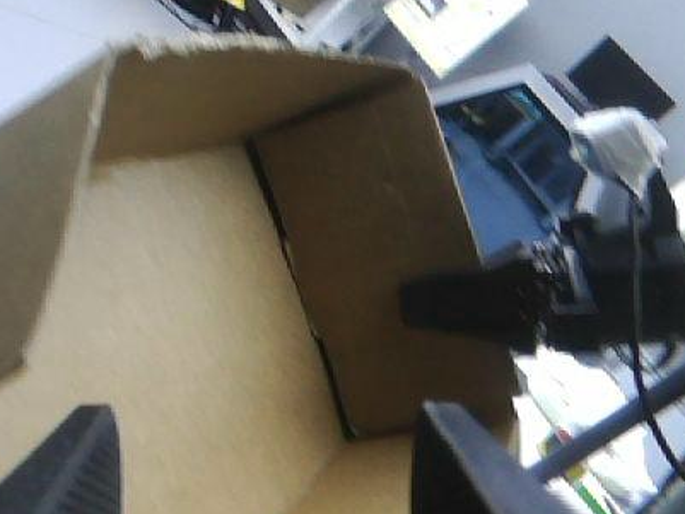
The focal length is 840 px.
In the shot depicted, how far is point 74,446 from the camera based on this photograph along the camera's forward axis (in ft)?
0.32

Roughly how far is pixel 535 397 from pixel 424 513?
5.080 feet

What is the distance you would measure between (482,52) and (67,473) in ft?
13.66

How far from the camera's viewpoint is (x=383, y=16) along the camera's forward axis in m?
4.36

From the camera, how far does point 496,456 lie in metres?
0.10

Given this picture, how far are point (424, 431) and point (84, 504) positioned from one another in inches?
1.73

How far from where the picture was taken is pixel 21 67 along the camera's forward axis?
245.5 centimetres

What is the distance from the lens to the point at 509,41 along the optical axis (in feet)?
13.30

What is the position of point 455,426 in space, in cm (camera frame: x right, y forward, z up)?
(1.4, 11.0, -2.2)

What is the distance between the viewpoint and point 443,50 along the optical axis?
4.16 m

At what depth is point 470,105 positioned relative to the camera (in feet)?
13.30

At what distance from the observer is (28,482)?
0.09m

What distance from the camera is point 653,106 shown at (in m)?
3.74

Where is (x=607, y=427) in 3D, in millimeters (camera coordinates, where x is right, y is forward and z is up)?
(355, 1190, -231)

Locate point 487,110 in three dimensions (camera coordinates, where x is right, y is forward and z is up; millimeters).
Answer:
(673, 4023, 689)
